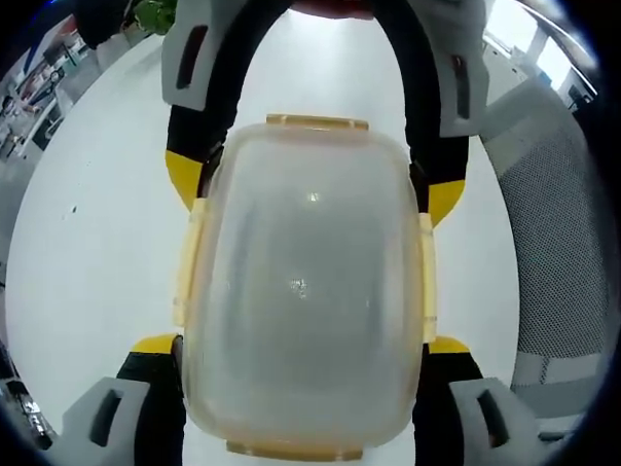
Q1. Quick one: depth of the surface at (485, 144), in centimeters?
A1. 24.1 cm.

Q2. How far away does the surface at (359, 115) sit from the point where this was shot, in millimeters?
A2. 219 mm.

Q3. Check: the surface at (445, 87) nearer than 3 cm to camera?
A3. No.

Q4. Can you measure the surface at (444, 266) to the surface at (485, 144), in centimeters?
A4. 25.0 cm.

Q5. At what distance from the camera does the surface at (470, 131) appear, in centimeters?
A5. 6.3 cm.

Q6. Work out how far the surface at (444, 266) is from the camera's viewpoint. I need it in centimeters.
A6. 16.1 cm.

